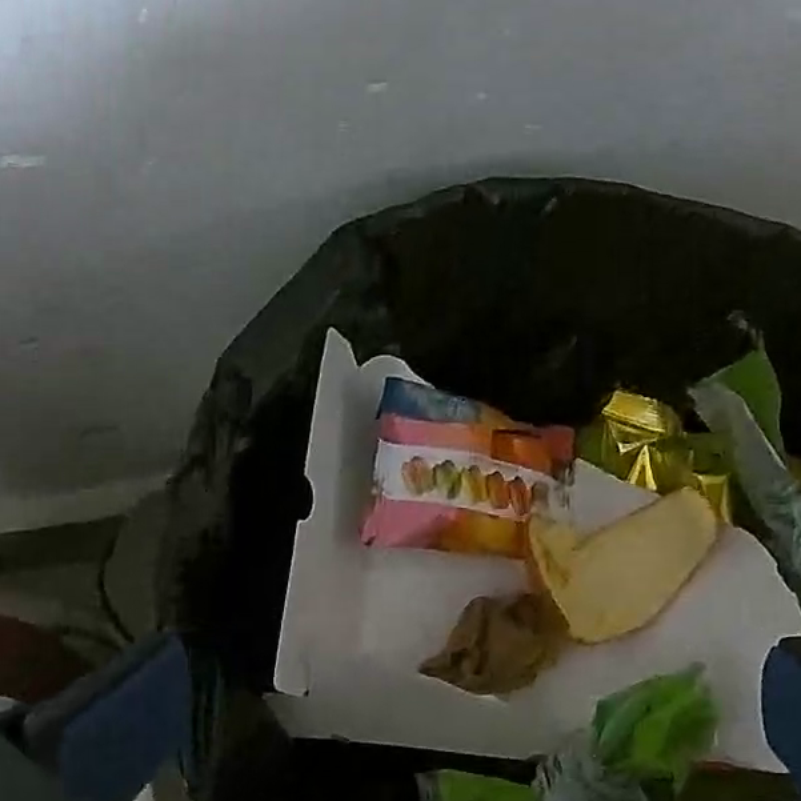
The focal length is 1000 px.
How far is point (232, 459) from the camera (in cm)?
28.7
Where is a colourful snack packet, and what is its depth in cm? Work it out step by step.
Pixel: (461, 473)
Edge pixels: (459, 551), (481, 404)
Size in pixels = sqrt((481 - 459)^2 + (551 - 404)^2) = 149 px
Physical size: about 5.1 cm
Depth = focal length * physical size / size in pixels = 1000 * 5.1 / 149 = 34.2 cm
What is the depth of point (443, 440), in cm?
33.5
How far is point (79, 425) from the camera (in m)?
0.479
